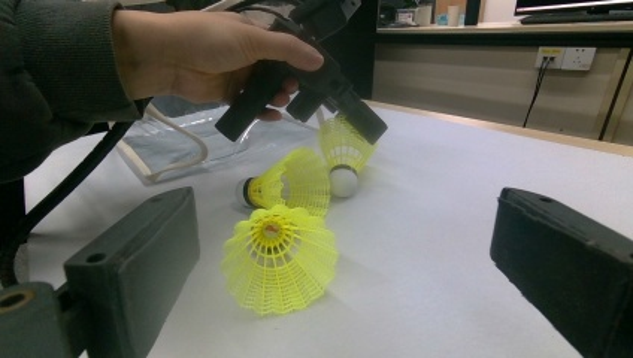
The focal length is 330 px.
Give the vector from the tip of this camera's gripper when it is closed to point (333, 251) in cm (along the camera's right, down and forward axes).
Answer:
(0.2, 3.4, 7.6)

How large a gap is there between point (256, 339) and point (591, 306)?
153 millimetres

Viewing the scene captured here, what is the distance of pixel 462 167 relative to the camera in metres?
0.343

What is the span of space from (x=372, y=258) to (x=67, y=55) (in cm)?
23.4

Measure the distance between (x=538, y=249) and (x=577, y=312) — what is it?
0.55 inches

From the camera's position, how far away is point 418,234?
0.806 ft

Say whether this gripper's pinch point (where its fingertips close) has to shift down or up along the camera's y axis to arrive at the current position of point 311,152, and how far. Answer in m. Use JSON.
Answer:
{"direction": "up", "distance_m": 0.030}

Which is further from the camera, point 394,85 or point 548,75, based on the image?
point 394,85

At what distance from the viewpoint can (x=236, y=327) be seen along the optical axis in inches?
7.12

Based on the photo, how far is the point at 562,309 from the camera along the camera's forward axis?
0.229 feet

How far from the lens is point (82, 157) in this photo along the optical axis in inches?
17.07

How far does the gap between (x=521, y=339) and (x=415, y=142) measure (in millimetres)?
283

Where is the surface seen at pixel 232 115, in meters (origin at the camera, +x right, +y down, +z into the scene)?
(-0.075, -0.058, 0.293)

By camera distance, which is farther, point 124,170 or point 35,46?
point 124,170

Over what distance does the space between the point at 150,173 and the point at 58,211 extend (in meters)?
0.088

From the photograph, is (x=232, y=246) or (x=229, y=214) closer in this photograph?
(x=232, y=246)

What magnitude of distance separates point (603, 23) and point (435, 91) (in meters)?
0.682

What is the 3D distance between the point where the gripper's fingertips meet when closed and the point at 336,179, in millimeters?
183

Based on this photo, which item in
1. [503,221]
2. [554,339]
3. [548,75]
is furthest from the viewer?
[548,75]

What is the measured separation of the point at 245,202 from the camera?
11.17 inches

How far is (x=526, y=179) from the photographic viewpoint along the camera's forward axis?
31.1 centimetres

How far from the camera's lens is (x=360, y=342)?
0.169 m

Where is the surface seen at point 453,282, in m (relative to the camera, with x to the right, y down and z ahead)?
(0.086, 0.064, 0.200)

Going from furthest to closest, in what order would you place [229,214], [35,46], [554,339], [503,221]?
[229,214] → [35,46] → [554,339] → [503,221]

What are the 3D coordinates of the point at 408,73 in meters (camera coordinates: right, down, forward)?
(0.514, -0.585, 1.785)

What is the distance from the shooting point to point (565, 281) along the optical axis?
2.68 inches

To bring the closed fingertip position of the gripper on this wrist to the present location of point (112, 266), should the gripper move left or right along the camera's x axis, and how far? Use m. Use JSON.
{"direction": "left", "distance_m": 0.045}
